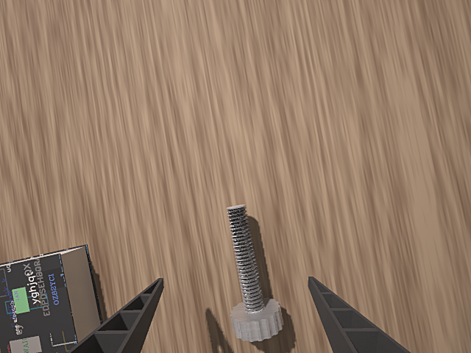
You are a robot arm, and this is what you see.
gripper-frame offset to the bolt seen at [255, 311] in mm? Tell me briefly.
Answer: Looks like 14 mm right, 29 mm down and 8 mm forward.
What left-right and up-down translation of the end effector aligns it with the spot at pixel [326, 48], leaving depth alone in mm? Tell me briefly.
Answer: 75 mm right and 167 mm up, then it's aligned.
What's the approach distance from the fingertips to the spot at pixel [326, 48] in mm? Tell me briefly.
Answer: 72 mm in the pointing direction.
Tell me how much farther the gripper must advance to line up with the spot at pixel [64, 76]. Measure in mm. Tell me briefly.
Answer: Roughly 99 mm.
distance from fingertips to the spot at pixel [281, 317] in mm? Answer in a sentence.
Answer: It measures 49 mm.
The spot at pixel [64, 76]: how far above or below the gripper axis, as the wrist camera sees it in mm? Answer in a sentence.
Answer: You need 148 mm up.
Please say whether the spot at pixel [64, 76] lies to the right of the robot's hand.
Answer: no
